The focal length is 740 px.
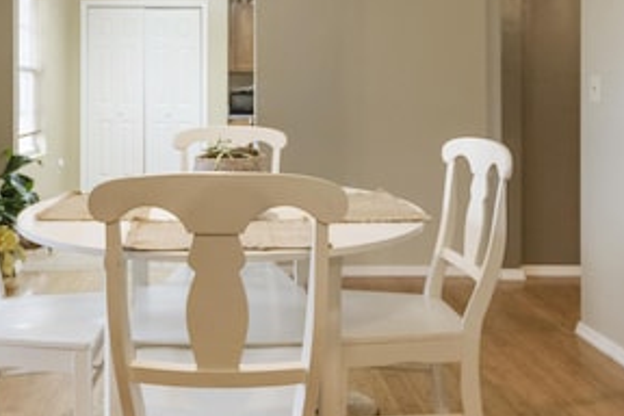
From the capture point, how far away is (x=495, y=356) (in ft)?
10.7

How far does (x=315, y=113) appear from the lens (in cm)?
445

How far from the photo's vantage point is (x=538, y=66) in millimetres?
4489

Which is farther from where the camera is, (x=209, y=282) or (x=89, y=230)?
(x=89, y=230)

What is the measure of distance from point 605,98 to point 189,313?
2528mm

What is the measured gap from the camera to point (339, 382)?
1.96 m

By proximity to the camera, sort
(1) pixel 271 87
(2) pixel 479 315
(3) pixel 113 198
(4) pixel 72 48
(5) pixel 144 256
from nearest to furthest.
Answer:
(3) pixel 113 198 → (5) pixel 144 256 → (2) pixel 479 315 → (1) pixel 271 87 → (4) pixel 72 48

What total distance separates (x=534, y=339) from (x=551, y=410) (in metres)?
0.83

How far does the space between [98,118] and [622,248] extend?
17.0ft

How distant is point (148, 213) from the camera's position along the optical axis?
2013mm

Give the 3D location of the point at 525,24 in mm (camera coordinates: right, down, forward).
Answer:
(1257, -1095, 4464)

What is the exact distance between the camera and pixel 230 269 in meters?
1.33

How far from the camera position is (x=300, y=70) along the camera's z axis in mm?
4408

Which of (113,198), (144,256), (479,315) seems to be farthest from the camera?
(479,315)

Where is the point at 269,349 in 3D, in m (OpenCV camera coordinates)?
(-0.12, 0.37, 1.99)

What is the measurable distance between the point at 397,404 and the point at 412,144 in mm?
2129

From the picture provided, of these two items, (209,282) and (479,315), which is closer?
(209,282)

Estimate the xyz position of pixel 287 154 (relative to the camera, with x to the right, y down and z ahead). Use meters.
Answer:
(-0.16, -0.32, 4.46)

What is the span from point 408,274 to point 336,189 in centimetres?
343

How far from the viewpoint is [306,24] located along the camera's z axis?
437 cm

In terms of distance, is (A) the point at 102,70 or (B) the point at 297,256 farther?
(A) the point at 102,70

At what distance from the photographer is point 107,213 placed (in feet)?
4.05

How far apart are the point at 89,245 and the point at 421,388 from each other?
5.22 feet
